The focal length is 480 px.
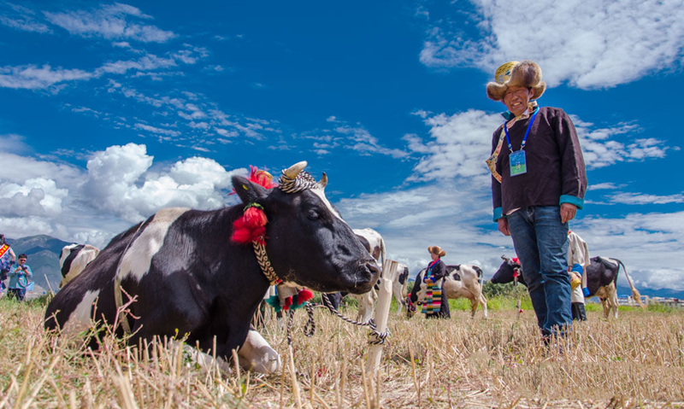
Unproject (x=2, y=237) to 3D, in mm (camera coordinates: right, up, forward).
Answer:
(-9833, -965, 13828)

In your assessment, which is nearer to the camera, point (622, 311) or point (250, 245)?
point (250, 245)

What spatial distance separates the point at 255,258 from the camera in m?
3.41

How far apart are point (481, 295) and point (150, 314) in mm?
18055

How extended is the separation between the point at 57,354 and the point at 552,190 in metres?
3.98

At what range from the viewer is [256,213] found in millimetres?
3354

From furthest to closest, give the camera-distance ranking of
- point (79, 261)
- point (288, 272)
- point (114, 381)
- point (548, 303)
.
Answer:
point (79, 261) > point (548, 303) > point (288, 272) > point (114, 381)

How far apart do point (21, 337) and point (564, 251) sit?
13.4ft

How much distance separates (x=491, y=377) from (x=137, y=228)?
304 centimetres

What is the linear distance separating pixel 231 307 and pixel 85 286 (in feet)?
4.36

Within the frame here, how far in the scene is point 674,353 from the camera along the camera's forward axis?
3.77 metres

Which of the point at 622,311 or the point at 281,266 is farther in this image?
the point at 622,311

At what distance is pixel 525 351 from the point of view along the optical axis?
12.5 ft

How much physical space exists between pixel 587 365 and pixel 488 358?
70 cm

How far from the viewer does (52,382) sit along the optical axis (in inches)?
52.2

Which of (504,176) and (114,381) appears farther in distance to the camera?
(504,176)

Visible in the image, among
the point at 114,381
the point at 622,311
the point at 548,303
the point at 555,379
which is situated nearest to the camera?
the point at 114,381

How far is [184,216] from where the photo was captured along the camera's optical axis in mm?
3725

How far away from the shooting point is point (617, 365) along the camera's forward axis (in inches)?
118

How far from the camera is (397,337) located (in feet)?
15.0

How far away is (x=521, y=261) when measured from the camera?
4605 millimetres

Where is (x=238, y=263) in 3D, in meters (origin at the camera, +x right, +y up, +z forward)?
(-0.74, -0.42, 3.38)

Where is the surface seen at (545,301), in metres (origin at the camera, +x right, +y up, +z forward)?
(1.88, -0.90, 4.41)
